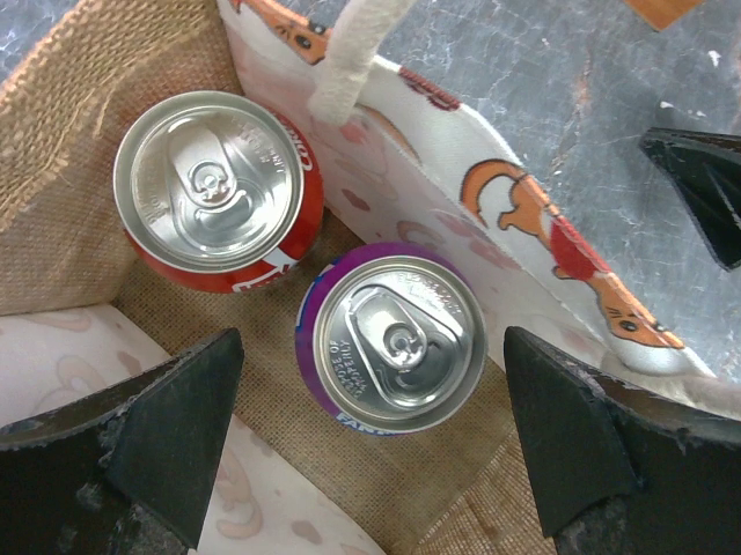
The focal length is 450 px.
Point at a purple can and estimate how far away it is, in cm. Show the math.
Pixel: (391, 328)
Edges: (336, 259), (444, 420)
Apparent size = sqrt((444 - 336)**2 + (420 - 259)**2) = 194 px
True size ~ 5.9 cm
Distance = focal length * true size / apparent size = 450 * 5.9 / 194 = 13.7 cm
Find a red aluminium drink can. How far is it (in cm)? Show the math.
Pixel: (220, 195)
Edges: (115, 191), (322, 191)
Apparent size = 322 - 115 = 207 px
True size ~ 6.0 cm
Distance = focal length * true size / apparent size = 450 * 6.0 / 207 = 13.0 cm
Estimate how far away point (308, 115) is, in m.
0.15
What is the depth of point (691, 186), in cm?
22.4
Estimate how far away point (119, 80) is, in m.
0.13
